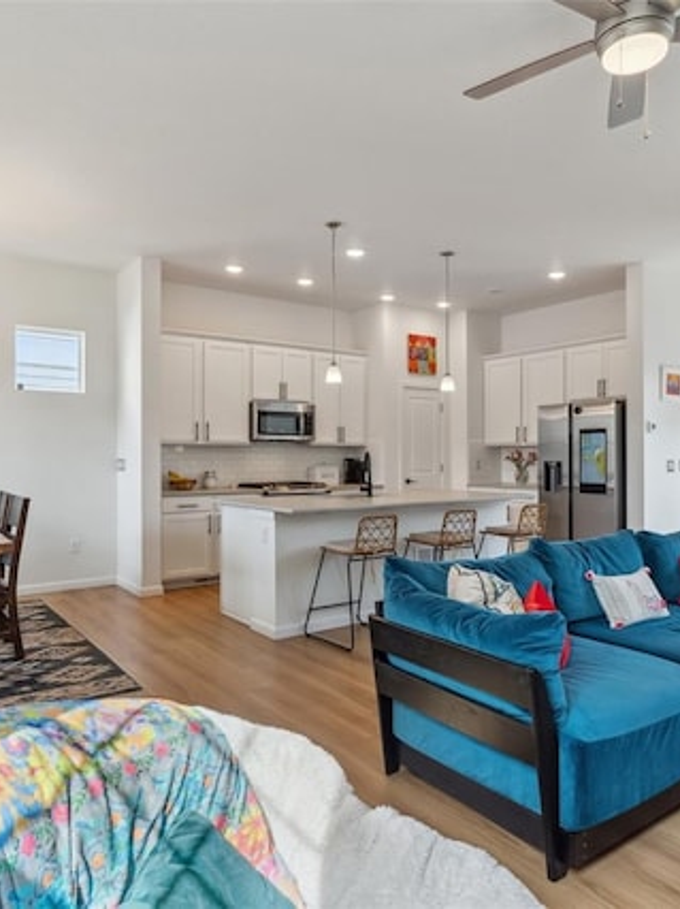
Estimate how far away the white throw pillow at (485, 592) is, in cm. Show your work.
Opposite edges: (446, 579), (522, 600)
True size ≈ 32.1 cm
Size in pixels = √((522 − 446)² + (600 − 579)²) = 79 px
Focal length ≈ 660 px
Distance from the camera = focal length × true size / size in pixels = 660 × 32.1 / 79 = 268.2 cm
